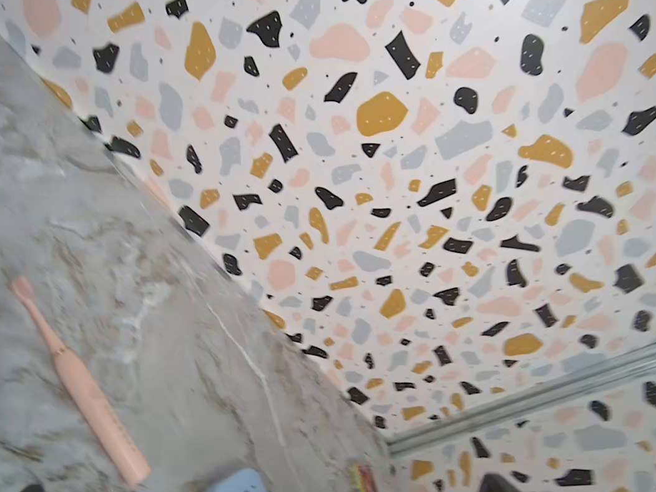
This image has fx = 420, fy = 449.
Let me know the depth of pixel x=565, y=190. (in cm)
68.5 cm

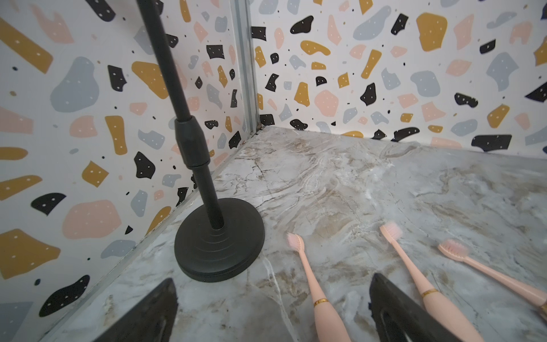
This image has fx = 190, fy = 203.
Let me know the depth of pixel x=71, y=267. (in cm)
23.8 cm

